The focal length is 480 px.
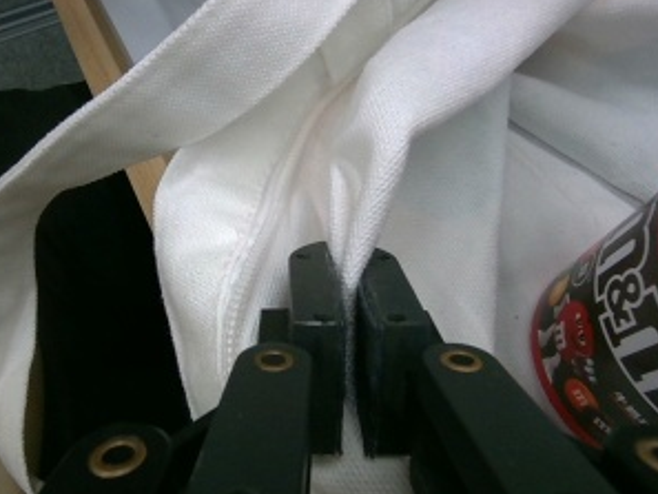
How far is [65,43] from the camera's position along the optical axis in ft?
3.50

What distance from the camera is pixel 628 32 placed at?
155 mm

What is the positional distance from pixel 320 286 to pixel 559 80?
0.13m

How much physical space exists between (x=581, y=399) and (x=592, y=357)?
1.5 cm

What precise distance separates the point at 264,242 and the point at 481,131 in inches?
3.49

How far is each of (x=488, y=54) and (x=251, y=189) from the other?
0.06 m

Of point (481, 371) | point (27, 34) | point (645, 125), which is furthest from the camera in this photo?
point (27, 34)

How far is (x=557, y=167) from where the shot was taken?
0.566ft

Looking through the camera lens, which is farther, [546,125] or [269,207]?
[546,125]

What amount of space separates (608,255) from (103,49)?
0.673 feet

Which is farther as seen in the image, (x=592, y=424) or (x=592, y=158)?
(x=592, y=158)

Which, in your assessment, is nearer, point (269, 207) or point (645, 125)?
point (269, 207)

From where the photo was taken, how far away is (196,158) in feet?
0.41

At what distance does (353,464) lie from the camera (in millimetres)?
82

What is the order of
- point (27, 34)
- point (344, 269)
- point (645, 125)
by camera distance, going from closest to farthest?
point (344, 269)
point (645, 125)
point (27, 34)

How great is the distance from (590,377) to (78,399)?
188mm

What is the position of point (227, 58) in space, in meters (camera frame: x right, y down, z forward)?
(-0.022, -0.041, 0.103)

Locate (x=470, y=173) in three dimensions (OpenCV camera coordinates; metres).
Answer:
(0.043, -0.022, 0.150)

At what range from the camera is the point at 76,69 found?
3.387ft

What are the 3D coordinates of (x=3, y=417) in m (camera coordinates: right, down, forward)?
(-0.111, 0.059, 0.156)

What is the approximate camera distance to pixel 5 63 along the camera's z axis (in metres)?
1.03

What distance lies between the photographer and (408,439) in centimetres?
7.9

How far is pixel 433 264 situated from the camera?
0.434 ft
